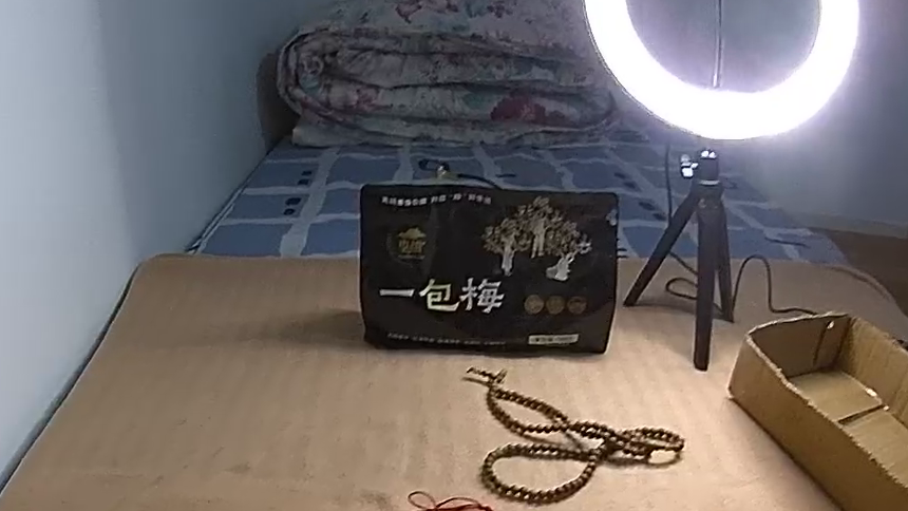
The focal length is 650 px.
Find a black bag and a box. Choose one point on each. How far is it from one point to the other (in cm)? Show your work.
Black bag: at (456, 264), depth ≈ 58.0 cm
Box: at (903, 450), depth ≈ 43.9 cm
Offset in the image plane ≈ 42.7 cm
Depth offset = 58.0 - 43.9 = 14.1 cm
Straight-line distance = sqrt(offset in the image plane^2 + depth offset^2) = sqrt(42.7^2 + 14.1^2) = 45.0 cm
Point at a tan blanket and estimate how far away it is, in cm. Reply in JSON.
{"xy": [258, 450], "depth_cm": 48.3}
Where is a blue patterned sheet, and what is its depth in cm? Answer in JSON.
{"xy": [298, 203], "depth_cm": 101.1}
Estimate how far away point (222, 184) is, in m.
1.037
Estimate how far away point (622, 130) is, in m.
1.467
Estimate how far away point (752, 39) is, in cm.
46.8
